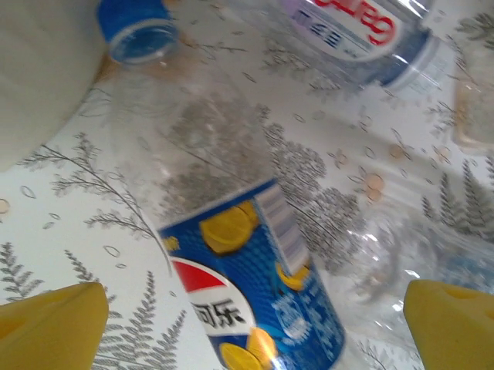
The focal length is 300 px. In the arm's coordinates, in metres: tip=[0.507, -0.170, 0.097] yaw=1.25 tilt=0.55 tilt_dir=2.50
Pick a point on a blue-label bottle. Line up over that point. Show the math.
Blue-label bottle: at (247, 301)
Going straight down, the gripper lands at: (247, 283)
Offset right in the image ≈ 0.000 m
Offset up in the image ≈ -0.006 m
Image right, in the arm's axes = (cos(yaw), sin(yaw)) = (cos(1.25), sin(1.25)) = (0.315, 0.949)
Image up, in the arm's axes = (-sin(yaw), cos(yaw)) = (-0.949, 0.315)
Move = offset right * image right + offset up * image up = 0.000 * (0.315, 0.949) + (-0.006) * (-0.949, 0.315) = (0.006, -0.002) m
Goal = tip + move = (0.507, -0.170) + (0.006, -0.002) = (0.513, -0.172) m
Distance to move = sqrt(0.006^2 + (-0.002)^2) = 0.006 m
Lined up already (within 0.02 m)? 0.006 < 0.02, so yes
